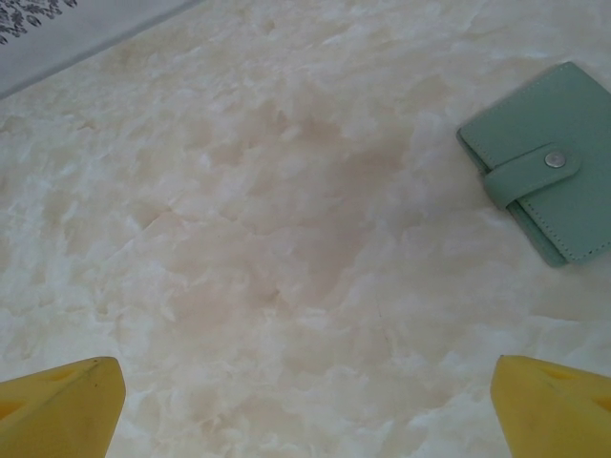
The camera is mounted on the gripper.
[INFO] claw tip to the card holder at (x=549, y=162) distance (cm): 18.6
